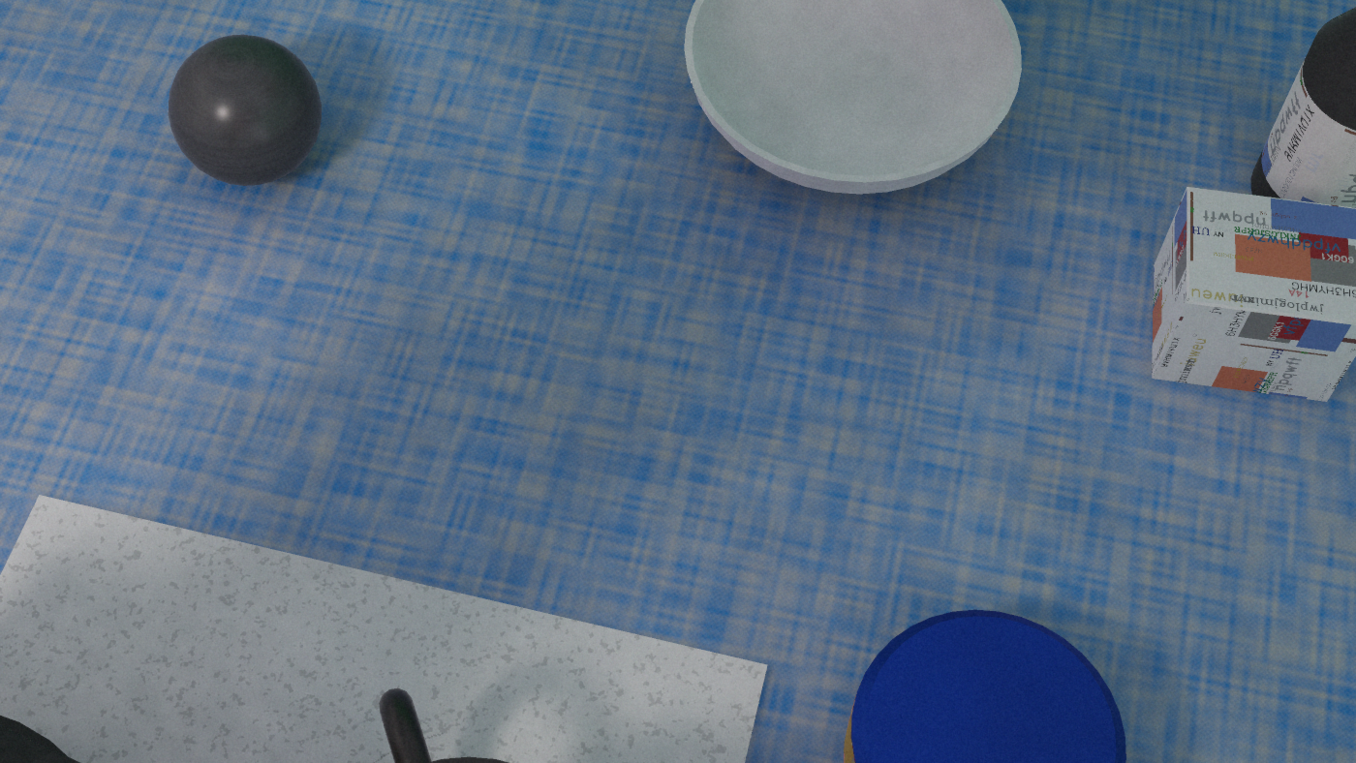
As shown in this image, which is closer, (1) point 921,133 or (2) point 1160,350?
(2) point 1160,350

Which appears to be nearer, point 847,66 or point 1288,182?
point 1288,182

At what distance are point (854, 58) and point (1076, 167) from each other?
3.94 inches

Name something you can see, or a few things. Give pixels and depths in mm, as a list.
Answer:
- ball [244, 109]: 661 mm
- box [1255, 294]: 624 mm

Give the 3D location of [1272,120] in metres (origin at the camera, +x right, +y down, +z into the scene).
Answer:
(0.240, -0.105, 0.731)

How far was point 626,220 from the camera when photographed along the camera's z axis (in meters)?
0.700

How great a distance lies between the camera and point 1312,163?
667 mm

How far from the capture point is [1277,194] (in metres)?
0.692

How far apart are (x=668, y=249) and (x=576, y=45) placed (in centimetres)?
10.9

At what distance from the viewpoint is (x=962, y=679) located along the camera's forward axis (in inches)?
22.30

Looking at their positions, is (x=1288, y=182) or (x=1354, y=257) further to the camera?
(x=1288, y=182)

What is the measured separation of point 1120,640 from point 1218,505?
0.066 metres

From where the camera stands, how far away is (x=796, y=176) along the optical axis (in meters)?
0.673

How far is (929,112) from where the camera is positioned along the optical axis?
725mm

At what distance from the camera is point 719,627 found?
0.612 metres

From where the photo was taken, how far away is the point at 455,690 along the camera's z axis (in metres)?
0.596

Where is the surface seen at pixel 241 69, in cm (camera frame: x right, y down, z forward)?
(-16.0, -11.4, 66.3)

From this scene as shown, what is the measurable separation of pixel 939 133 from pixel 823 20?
0.240ft
